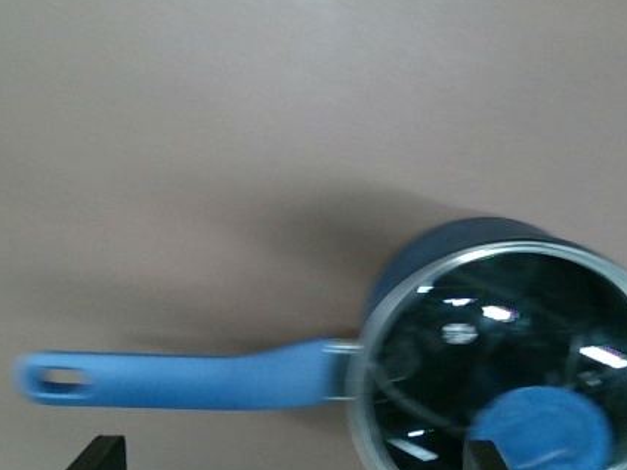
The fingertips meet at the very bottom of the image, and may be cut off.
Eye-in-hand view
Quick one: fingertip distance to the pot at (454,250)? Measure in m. 0.162 meters
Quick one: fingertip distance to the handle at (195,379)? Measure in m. 0.148 meters
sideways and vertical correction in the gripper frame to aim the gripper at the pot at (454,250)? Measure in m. right: 0.073 meters and up: 0.042 meters
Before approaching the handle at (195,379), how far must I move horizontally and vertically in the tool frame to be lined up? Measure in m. left: 0.061 meters and down: 0.025 meters
